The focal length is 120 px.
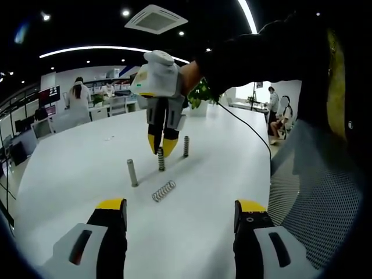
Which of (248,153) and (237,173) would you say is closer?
(237,173)

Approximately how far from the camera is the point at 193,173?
27.8 cm

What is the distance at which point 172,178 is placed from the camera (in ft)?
0.853

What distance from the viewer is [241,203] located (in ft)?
0.310

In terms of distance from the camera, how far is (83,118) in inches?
39.59

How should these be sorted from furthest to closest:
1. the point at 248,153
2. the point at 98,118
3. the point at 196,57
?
the point at 98,118, the point at 248,153, the point at 196,57

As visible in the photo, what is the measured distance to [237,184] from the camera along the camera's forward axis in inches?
9.30

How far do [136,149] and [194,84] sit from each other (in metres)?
0.276

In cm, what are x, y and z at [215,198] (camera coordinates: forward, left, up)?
(20.4, -5.9, -10.1)

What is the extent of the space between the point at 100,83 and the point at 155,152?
550.1cm

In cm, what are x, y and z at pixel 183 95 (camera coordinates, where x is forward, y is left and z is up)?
(21.6, 0.0, 8.9)

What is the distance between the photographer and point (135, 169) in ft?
0.921

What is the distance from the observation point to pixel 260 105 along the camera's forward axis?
321.9 centimetres

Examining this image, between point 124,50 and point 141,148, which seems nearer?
point 141,148

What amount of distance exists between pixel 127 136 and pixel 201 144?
316 mm

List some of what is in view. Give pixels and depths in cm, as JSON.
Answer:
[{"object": "spring", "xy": [161, 160], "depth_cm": 26.9}]

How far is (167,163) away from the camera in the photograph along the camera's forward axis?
311mm

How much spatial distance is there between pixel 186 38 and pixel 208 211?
16.159 ft
